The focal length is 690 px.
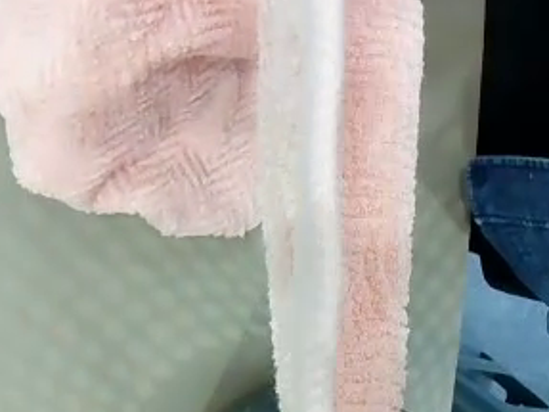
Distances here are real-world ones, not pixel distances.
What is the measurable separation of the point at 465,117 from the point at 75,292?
0.337m

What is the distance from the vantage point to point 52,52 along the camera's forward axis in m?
0.367

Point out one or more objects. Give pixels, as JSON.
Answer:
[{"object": "towel", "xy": [314, 200]}]

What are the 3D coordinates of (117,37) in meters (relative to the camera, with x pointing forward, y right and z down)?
(0.366, -0.085, -0.093)

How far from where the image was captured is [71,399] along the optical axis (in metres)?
0.477

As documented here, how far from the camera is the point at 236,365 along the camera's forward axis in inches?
20.34

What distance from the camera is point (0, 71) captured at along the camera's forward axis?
1.279 feet

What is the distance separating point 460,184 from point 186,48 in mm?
276

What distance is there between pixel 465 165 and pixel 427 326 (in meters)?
0.139

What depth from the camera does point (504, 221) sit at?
1.652 ft

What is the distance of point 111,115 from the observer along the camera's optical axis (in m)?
0.393

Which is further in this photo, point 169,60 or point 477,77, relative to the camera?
point 477,77

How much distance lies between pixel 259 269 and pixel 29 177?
18.6 centimetres

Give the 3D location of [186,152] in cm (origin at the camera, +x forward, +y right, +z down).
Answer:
(46.8, -6.0, -3.7)

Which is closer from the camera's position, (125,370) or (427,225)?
(125,370)

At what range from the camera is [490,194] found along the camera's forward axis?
509 millimetres

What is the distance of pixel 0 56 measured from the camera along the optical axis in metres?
0.389

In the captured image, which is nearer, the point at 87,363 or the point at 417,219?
the point at 87,363
